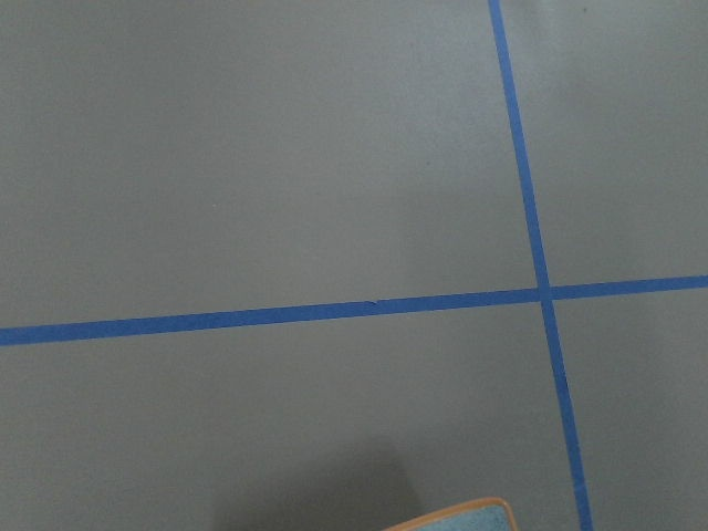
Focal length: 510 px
### the camera and the surface at [340, 107] more than 600 mm apart?
No

### Depth reading at the surface at [201, 239]?
Approximately 331 mm

### What depth does the camera see the surface at [686, 319] at?
Approximately 413 mm

### What's the camera depth reading for the surface at [500, 64]?
Approximately 415 mm

### Are the camera and the surface at [287, 323] separated by more than 200 mm?
Yes

